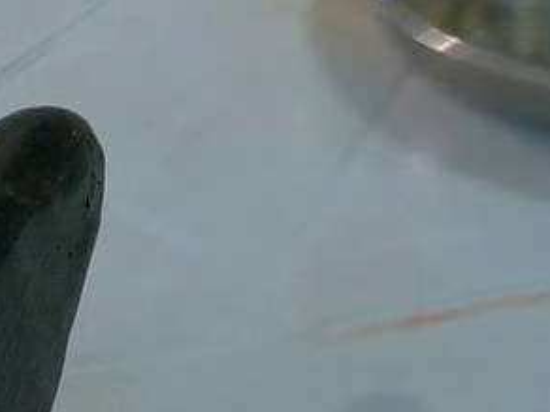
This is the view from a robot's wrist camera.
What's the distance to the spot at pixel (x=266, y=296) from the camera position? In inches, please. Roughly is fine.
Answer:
Around 7 inches
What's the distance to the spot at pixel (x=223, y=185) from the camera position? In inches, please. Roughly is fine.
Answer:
Around 8 inches
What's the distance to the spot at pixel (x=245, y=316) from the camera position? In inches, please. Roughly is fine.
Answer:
Around 7 inches
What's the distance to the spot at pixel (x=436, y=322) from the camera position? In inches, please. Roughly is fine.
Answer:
Around 7 inches
